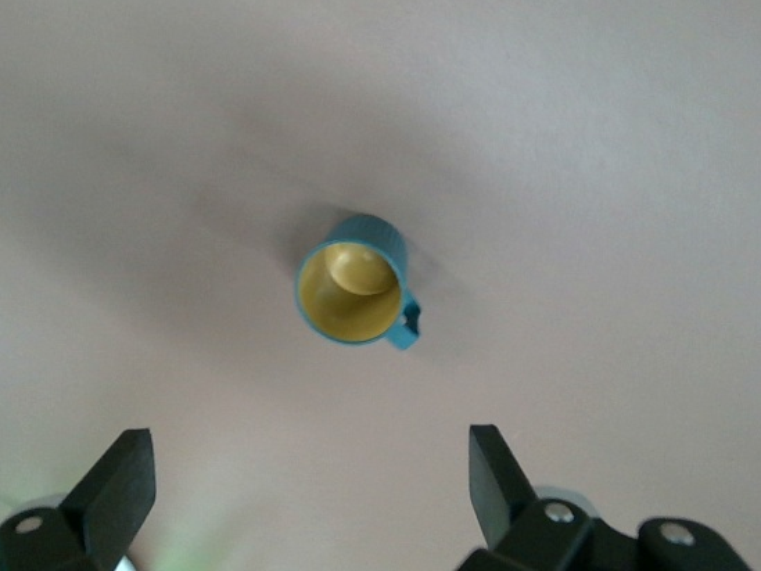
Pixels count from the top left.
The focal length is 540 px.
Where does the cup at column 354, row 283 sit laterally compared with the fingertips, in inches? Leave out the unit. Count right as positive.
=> 0.8
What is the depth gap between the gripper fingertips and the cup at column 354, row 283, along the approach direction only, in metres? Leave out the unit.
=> 0.317
